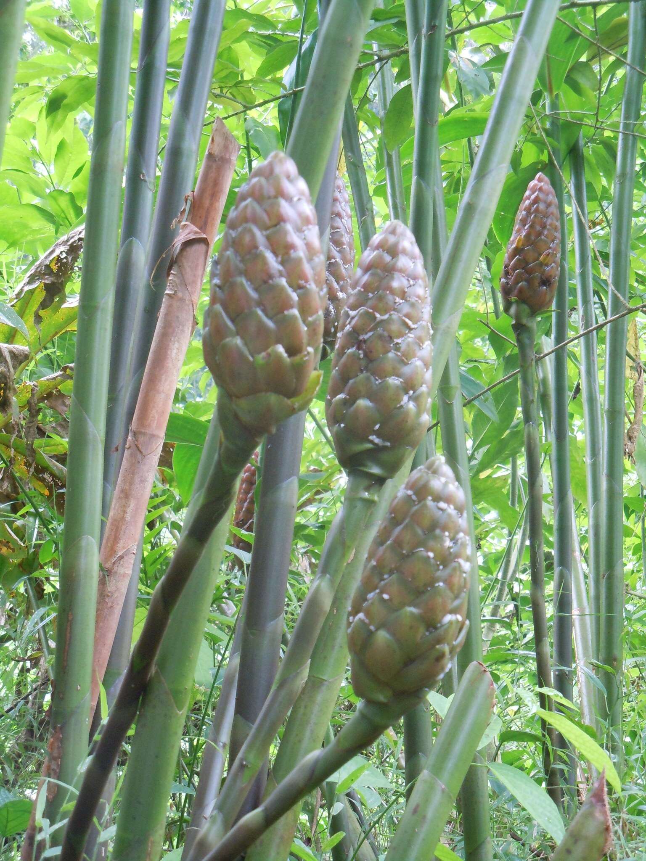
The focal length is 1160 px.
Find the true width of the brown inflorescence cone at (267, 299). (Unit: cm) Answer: 3.9 centimeters
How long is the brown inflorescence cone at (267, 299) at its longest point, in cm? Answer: 9.7 centimeters
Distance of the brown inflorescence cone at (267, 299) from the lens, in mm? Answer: 393 millimeters
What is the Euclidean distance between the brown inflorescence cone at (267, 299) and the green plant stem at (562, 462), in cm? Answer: 57.1 centimeters
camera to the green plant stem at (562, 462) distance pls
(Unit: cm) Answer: 92.0 centimeters
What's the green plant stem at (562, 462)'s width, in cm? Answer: 1.3 centimeters
